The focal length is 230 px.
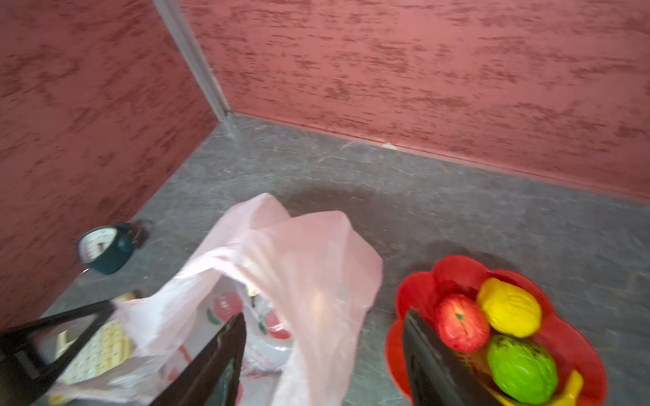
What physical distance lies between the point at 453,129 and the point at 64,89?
2.633ft

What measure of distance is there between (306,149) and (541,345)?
0.560 metres

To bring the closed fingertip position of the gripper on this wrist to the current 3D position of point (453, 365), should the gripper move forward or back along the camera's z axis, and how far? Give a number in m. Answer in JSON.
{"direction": "back", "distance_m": 0.028}

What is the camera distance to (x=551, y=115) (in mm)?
405

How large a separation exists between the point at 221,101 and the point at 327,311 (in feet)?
2.456

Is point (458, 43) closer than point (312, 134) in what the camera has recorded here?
Yes

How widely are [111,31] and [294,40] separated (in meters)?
0.393

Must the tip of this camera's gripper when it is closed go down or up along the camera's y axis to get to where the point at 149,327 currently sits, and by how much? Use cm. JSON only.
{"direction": "down", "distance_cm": 8.5}

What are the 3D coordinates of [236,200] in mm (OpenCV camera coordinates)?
(-206, 7, 559)

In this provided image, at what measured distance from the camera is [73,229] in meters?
0.519

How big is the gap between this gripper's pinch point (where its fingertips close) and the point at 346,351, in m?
0.165

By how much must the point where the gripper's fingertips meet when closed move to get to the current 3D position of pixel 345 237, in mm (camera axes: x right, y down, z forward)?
(32, -3, 195)

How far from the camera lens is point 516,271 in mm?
391

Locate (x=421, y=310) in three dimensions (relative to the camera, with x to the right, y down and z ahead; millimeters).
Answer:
(162, 171, 370)

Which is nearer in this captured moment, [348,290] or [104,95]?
[348,290]

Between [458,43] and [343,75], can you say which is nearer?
[458,43]

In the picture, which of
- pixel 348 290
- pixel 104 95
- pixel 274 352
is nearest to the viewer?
pixel 348 290

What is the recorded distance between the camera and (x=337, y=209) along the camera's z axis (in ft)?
1.662

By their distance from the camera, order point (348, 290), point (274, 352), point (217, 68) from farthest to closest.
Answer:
point (217, 68)
point (274, 352)
point (348, 290)

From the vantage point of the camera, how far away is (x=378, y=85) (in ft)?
1.633

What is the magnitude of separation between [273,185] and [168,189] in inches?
11.39

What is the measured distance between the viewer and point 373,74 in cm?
48.6

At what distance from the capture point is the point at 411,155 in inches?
22.01

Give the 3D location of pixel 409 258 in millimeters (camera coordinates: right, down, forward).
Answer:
(165, 108, 427)

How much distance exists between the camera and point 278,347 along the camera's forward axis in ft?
1.202

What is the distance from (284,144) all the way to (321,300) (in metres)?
0.488

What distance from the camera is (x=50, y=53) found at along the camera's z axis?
425 millimetres
